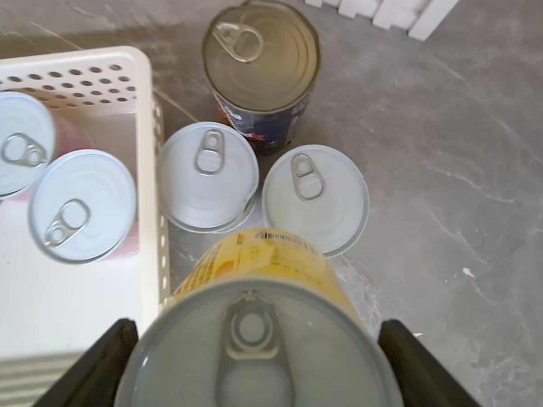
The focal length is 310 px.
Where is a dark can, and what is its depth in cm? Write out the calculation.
Pixel: (260, 39)
Endpoints: (214, 94), (319, 54)
Size in the image = √((319 - 214)² + (94 - 54)²) = 112 px
True size ≈ 6.8 cm
Depth = focal length · true size / size in the image = 310 · 6.8 / 112 = 18.8 cm
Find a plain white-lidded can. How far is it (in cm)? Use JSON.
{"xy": [7, 138], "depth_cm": 22.3}
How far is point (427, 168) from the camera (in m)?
0.284
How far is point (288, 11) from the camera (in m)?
0.194
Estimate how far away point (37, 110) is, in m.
0.227
